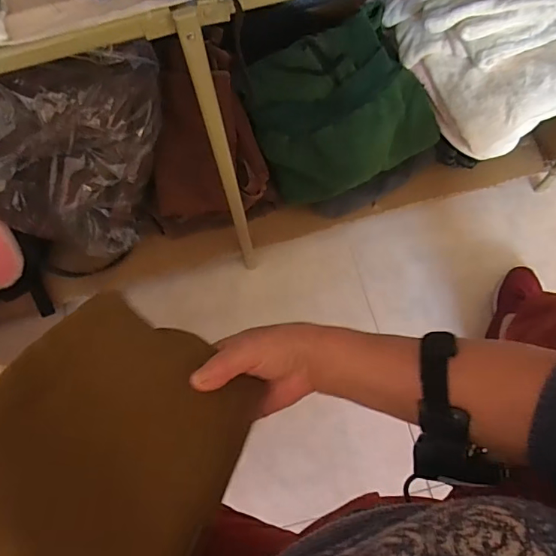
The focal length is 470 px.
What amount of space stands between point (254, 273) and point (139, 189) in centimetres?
27.5

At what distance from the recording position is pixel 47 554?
0.291 meters

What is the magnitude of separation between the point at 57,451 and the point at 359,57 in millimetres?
766

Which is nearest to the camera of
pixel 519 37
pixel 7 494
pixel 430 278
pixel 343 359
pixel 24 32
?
pixel 7 494

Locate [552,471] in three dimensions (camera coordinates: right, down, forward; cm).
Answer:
(16.4, 11.6, 28.4)

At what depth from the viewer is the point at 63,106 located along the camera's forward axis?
2.044ft

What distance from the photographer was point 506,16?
0.761 meters

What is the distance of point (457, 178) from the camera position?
903 mm

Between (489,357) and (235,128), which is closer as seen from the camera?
(489,357)

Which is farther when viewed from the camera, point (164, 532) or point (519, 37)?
point (519, 37)

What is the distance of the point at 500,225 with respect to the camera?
982 mm

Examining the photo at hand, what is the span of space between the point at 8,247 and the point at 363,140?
62.9cm

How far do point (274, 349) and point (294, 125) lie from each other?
52.7 centimetres

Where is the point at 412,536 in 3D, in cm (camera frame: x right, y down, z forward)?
(6.6, 12.6, 23.1)

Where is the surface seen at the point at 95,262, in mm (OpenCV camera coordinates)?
(-316, -27, 820)

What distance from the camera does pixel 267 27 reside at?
2.820 ft

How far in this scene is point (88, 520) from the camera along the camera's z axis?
0.314 metres

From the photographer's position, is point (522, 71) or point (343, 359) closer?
point (343, 359)

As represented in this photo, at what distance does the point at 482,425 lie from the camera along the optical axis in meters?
0.325

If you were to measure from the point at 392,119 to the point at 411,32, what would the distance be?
0.182 metres

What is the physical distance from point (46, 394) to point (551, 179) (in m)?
0.994

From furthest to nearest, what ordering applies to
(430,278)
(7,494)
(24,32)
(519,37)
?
(430,278) → (519,37) → (24,32) → (7,494)

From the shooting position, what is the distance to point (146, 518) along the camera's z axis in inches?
13.14
